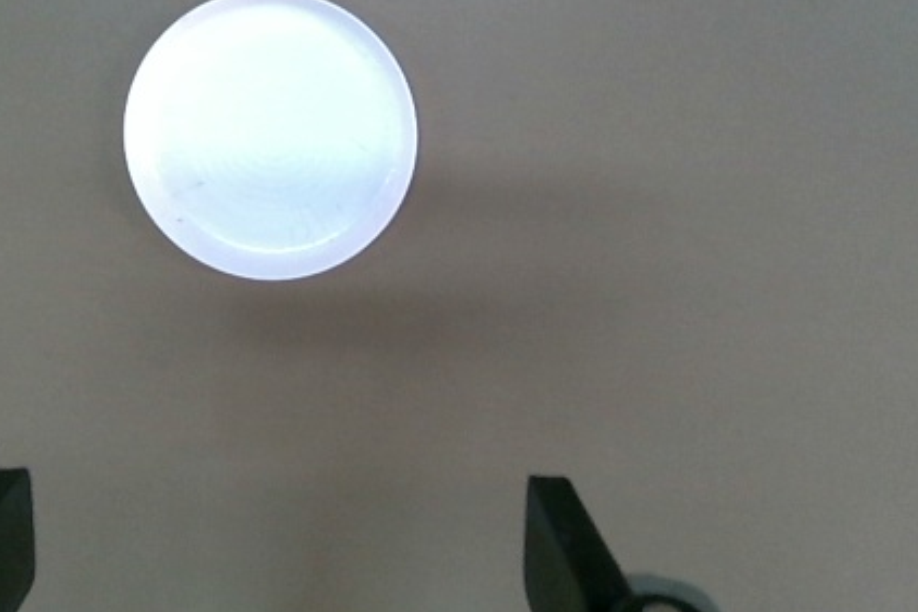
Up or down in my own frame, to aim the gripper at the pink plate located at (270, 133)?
up
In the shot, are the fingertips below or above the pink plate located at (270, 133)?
below
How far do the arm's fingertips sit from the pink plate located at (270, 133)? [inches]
roughly 15.5 in
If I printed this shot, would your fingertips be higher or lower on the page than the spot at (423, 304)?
lower
